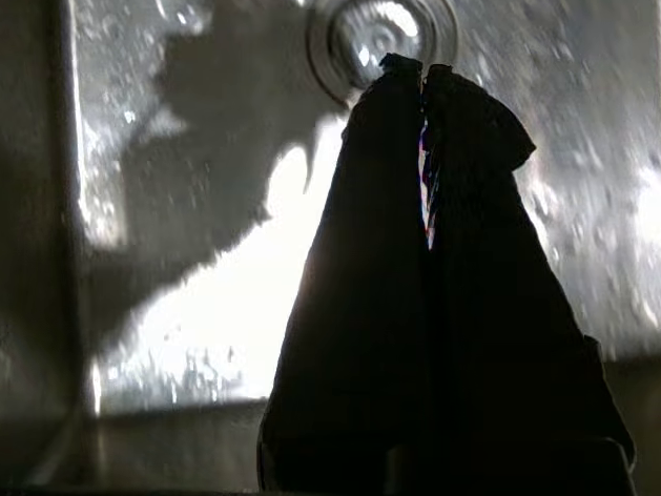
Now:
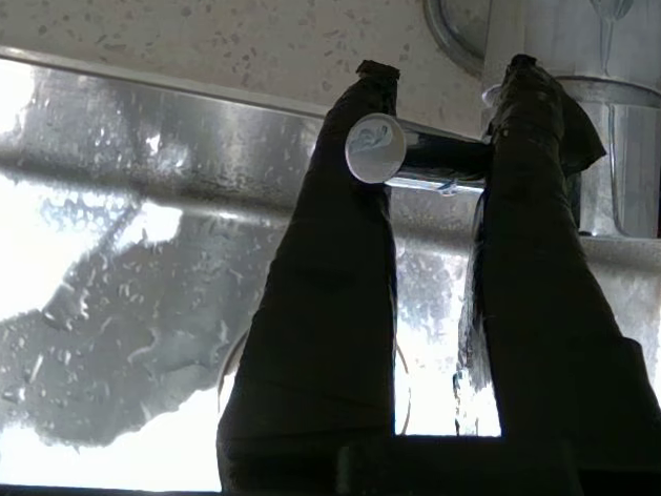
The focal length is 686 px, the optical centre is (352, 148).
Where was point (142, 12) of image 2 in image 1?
out of view
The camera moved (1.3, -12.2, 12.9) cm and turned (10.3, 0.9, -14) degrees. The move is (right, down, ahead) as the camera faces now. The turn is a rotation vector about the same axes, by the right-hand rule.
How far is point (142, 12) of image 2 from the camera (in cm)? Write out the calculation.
In image 1: out of view, so can't triangulate
Depth ≈ 19.8 cm
